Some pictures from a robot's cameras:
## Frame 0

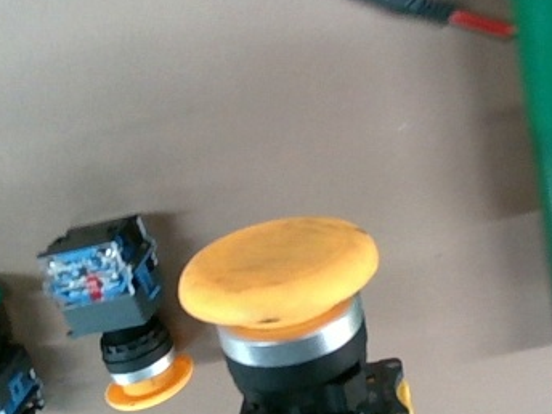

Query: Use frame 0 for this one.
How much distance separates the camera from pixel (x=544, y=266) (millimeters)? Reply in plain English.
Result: Estimated at 263 millimeters.
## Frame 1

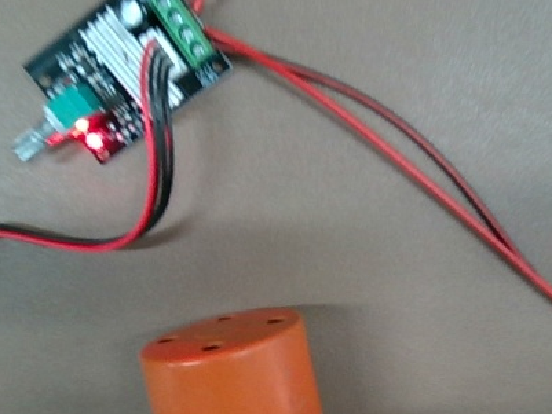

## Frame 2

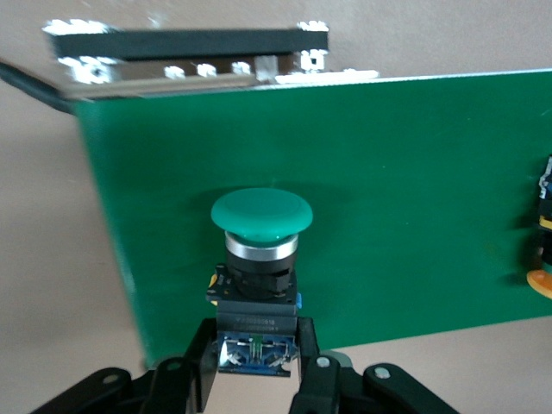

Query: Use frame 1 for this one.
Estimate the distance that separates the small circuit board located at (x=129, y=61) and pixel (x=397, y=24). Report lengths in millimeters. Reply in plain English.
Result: About 77 millimeters, straight-line.
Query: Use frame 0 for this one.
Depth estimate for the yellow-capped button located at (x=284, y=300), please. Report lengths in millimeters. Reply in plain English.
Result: The yellow-capped button located at (x=284, y=300) sits about 118 millimeters away.
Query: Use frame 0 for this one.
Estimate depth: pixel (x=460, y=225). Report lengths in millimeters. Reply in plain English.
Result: Roughly 261 millimeters from the viewpoint.
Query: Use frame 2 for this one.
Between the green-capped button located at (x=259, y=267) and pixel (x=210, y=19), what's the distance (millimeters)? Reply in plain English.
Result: About 150 millimeters, straight-line.
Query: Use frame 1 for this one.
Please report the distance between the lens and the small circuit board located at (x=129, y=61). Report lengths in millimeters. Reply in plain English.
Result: I'd say 154 millimeters.
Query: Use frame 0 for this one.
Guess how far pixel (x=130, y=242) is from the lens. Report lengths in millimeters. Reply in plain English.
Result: Estimated at 267 millimeters.
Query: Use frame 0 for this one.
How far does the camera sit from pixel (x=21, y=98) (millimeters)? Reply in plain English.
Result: Approximately 263 millimeters.
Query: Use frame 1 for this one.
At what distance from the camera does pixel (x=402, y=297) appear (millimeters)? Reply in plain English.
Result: Around 163 millimeters.
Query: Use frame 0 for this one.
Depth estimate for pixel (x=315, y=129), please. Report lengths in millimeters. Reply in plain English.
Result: Somewhere near 252 millimeters.
